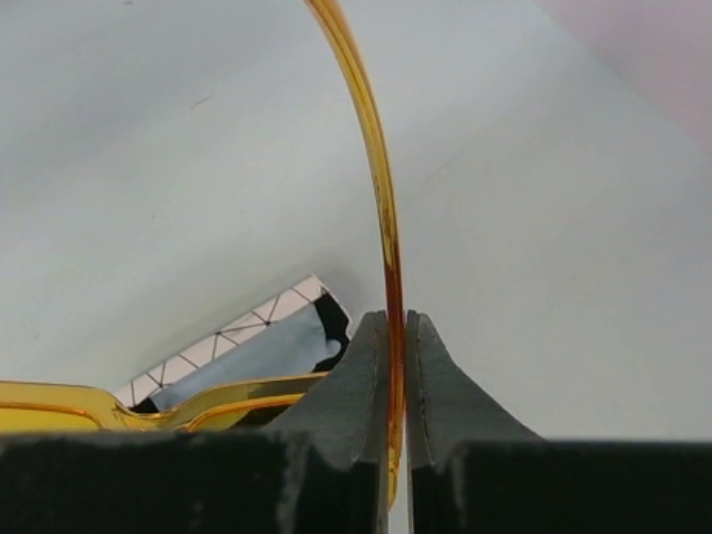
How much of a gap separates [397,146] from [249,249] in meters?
0.171

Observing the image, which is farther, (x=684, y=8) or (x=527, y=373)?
(x=684, y=8)

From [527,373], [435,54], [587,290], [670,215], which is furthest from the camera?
[435,54]

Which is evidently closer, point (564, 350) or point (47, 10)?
point (564, 350)

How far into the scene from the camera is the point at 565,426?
1.536ft

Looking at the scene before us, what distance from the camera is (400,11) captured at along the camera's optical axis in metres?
0.643

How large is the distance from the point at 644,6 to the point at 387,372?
23.99 inches

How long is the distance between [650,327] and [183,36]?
51.3cm

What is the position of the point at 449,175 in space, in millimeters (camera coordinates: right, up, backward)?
(88, 85, -559)

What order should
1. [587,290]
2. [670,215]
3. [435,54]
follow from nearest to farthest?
[587,290] < [670,215] < [435,54]

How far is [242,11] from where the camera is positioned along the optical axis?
61.5cm

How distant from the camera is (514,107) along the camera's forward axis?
0.604 m

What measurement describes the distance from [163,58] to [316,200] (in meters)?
0.207

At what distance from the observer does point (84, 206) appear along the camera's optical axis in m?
0.504

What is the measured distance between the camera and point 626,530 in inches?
1.18

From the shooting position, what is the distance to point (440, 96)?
0.599m

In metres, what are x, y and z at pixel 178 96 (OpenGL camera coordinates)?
(-0.160, 0.155, -0.561)

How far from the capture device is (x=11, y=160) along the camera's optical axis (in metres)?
0.514

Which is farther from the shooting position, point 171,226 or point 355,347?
point 171,226

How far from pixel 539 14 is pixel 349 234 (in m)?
0.366

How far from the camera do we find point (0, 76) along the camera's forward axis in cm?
54.8

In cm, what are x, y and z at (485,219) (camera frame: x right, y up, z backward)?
(11.8, 4.4, -54.3)

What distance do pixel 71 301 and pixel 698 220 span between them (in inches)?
22.16
